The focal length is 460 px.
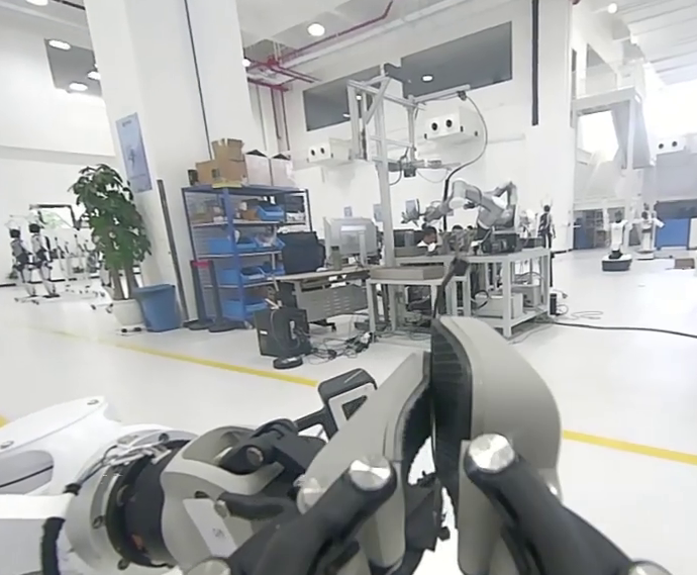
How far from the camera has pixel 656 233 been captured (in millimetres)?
5789

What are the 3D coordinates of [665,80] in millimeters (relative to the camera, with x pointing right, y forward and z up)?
(4551, 6117, 2955)

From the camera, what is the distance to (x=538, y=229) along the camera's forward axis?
420.4 centimetres

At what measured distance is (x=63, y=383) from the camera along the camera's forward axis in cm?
362.2

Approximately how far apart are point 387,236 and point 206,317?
2.004m

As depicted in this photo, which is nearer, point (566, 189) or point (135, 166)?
point (135, 166)

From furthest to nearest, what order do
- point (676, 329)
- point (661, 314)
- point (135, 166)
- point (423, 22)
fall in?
point (423, 22), point (135, 166), point (661, 314), point (676, 329)

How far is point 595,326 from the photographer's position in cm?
379.2

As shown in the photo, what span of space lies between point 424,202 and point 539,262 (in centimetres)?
124.2

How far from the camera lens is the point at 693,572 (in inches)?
42.35

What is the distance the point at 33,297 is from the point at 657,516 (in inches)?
298.71

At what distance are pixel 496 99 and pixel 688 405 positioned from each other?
5484 mm

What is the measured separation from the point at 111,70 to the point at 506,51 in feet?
15.788

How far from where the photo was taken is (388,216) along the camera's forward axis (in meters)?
4.209

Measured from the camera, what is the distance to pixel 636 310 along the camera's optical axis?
4.063 m

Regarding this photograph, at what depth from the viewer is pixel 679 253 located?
5.630m

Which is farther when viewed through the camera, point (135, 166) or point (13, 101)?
point (13, 101)

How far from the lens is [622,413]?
2.089 meters

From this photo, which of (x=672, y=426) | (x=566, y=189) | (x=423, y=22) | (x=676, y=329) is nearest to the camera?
(x=672, y=426)

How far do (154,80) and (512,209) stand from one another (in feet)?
10.433

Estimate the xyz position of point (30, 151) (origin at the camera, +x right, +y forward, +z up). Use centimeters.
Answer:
(-430.5, 762.0, 180.4)

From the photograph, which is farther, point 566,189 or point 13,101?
point 13,101

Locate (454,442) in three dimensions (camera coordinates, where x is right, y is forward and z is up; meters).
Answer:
(0.026, 0.101, -0.037)
